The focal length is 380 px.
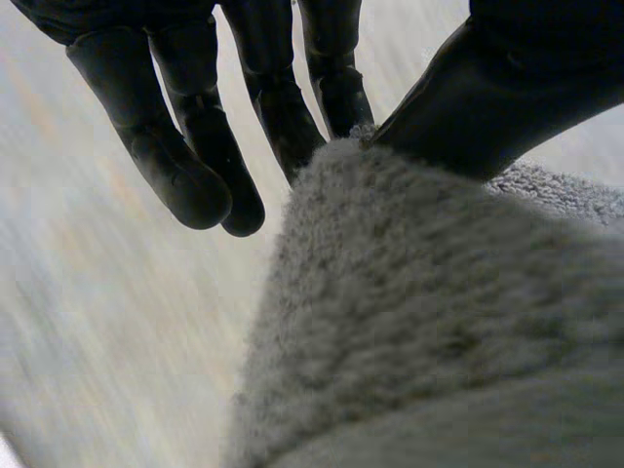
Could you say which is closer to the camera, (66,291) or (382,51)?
(66,291)

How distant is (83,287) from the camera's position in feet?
1.647

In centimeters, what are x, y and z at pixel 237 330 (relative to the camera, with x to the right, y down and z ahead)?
(-10.6, 13.0, 53.7)

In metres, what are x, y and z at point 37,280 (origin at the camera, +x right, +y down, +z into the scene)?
(-0.358, 0.056, 0.493)

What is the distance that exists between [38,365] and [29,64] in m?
0.392

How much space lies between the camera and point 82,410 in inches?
19.55

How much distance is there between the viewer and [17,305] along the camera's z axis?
487 millimetres

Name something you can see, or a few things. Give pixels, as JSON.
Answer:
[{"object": "fuzzy cloth", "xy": [409, 312]}]

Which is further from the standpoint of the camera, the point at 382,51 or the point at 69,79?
the point at 382,51

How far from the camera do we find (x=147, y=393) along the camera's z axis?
512mm

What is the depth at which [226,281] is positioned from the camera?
0.536 m

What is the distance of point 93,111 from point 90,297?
249 millimetres

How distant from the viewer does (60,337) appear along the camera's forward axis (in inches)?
19.48

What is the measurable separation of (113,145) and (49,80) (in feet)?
0.381

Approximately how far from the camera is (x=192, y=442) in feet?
1.707

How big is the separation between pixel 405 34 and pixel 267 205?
0.330 metres

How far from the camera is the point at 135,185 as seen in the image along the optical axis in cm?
51.7
